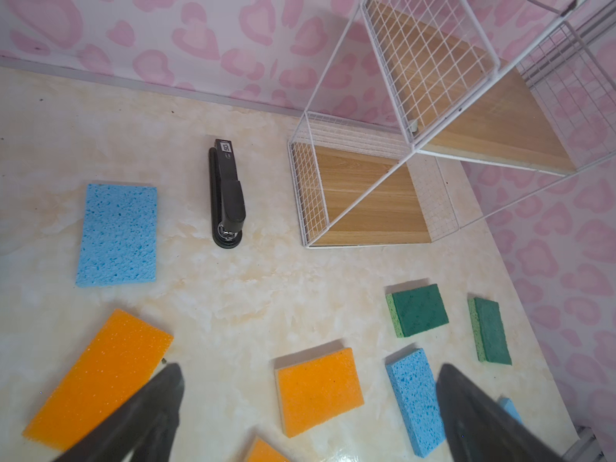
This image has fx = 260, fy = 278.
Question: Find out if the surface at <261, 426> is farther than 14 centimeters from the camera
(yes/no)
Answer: yes

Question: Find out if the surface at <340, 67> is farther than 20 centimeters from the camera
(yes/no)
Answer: yes

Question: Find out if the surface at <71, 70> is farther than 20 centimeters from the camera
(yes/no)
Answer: yes

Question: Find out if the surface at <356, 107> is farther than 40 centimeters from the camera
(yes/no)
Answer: yes

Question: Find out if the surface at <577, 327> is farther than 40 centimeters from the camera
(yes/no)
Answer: yes

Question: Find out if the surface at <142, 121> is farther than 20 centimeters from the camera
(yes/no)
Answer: yes

